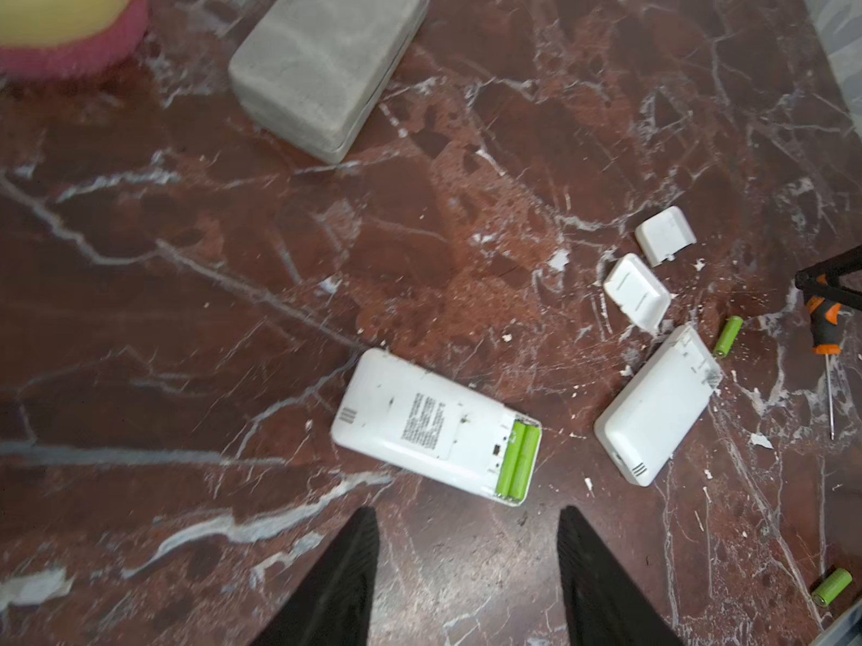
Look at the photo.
<question>Quick check: fingertips to the orange screwdriver at x=824, y=310, along the approach axis, how far? No need to be exact.</question>
<answer>10 in.</answer>
<question>Does the orange screwdriver at x=824, y=310 sit on the left-hand side of the gripper in this picture?</question>
<answer>No.</answer>
